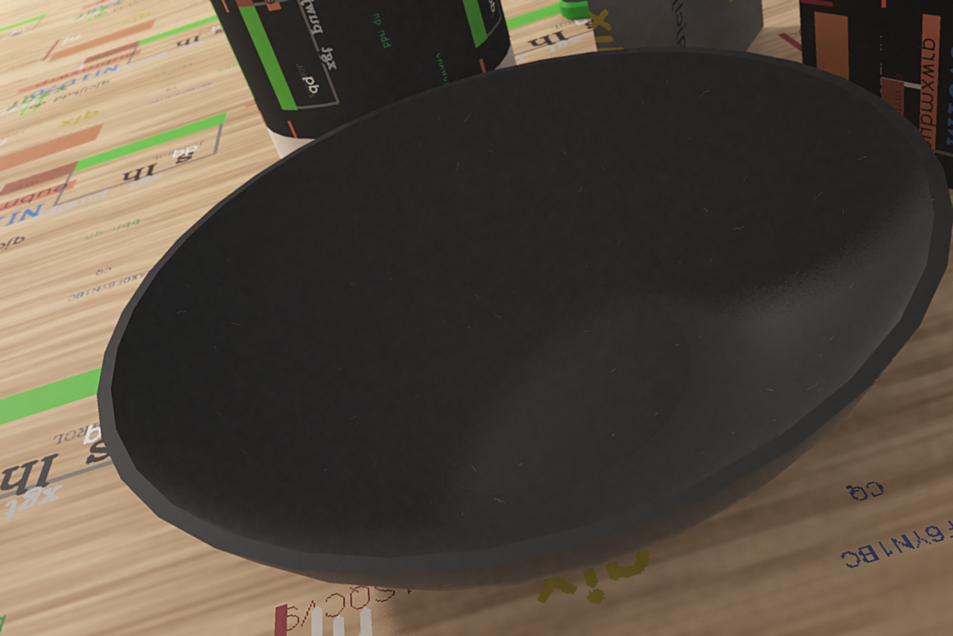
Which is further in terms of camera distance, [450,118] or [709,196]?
[450,118]

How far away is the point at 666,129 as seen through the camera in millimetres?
241

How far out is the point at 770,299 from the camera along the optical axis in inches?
7.99

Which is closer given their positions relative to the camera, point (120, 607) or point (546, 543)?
point (546, 543)

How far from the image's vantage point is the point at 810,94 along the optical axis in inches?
8.12

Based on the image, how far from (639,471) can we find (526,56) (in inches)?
9.97

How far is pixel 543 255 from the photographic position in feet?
0.827

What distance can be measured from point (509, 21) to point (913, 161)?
292 mm

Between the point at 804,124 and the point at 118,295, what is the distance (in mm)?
234

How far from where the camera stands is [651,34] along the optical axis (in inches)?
11.02

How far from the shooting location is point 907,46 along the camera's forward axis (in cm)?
22.3

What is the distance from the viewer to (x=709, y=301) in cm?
21.8

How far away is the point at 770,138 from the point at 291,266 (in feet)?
0.423

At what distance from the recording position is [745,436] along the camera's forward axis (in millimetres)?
172

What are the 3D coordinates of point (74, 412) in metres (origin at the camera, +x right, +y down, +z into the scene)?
(-0.119, 0.028, 0.264)

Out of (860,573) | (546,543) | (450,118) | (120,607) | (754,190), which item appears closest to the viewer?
(546,543)

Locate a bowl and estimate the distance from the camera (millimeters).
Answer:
(527, 318), 234 millimeters

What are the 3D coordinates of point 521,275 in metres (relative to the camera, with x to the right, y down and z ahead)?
(0.013, -0.012, 0.249)
